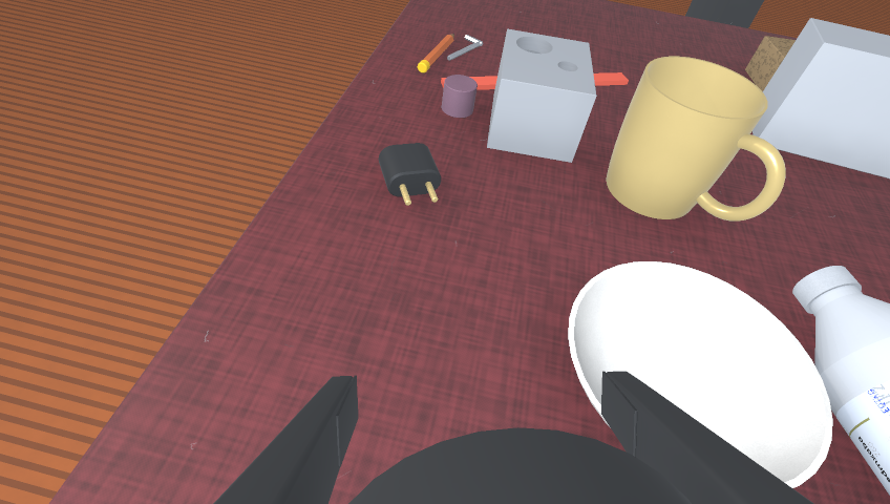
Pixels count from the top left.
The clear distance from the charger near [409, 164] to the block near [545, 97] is 57 mm.
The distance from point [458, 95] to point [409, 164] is 107 mm.
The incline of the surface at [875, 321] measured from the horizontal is 46°.
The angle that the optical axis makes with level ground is 47°.
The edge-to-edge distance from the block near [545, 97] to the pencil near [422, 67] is 69 mm.
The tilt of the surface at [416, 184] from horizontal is 90°.
